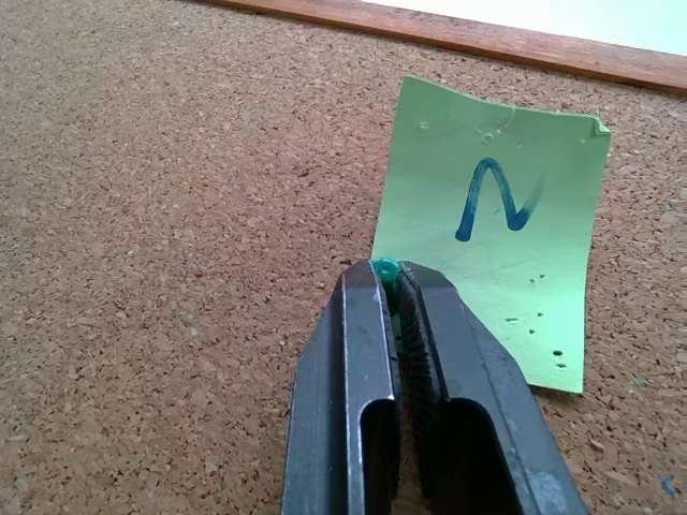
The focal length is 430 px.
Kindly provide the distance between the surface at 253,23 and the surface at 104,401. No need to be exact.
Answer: approximately 158 mm
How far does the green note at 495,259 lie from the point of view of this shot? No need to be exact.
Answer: approximately 108 mm
